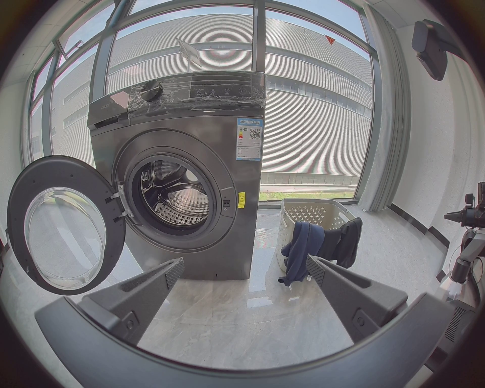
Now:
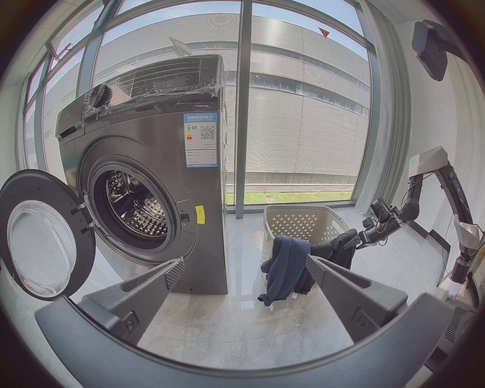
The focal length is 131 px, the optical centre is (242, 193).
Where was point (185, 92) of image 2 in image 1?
[241, 101]
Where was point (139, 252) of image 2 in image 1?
[172, 239]
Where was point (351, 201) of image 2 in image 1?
[354, 199]
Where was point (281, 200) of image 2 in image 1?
[289, 197]
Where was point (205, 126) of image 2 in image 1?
[253, 129]
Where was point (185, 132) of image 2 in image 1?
[238, 132]
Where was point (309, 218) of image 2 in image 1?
[318, 210]
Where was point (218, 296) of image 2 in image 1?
[240, 282]
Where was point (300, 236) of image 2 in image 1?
hidden
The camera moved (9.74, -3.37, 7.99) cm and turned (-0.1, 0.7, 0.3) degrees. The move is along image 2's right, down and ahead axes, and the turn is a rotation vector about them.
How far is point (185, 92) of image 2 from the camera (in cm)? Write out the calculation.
In image 1: (241, 101)
Lens distortion: too large to triangulate
Depth by eye ≈ 19.5 cm
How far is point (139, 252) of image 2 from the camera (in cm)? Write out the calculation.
In image 1: (172, 239)
Lens distortion: too large to triangulate
Depth by eye ≈ 37.6 cm
